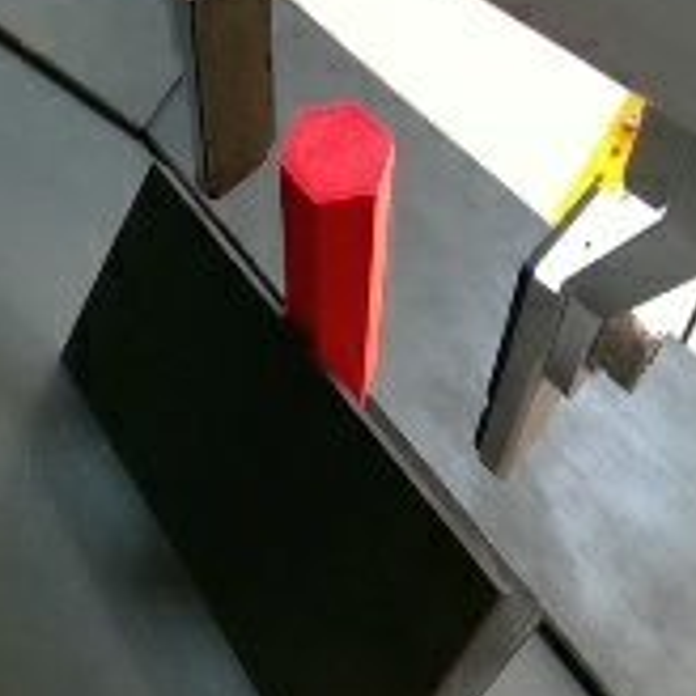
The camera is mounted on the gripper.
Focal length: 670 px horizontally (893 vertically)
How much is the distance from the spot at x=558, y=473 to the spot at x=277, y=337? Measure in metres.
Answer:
0.273
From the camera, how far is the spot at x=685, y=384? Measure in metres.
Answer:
0.426
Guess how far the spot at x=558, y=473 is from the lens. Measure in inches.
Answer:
14.9
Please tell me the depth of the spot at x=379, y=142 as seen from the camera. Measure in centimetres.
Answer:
13.1
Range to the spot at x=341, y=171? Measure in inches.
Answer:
5.0
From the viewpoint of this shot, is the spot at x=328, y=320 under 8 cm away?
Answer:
no
